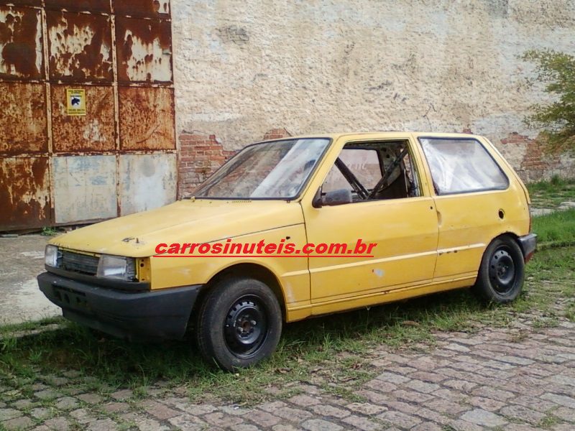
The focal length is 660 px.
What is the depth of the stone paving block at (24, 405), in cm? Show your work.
Edges: (12, 404), (33, 404)
Physical size: about 12.6 cm
Size in the image = 33 - 12 = 21 px
Depth = focal length * physical size / size in the image = 660 * 12.6 / 21 = 396.0 cm
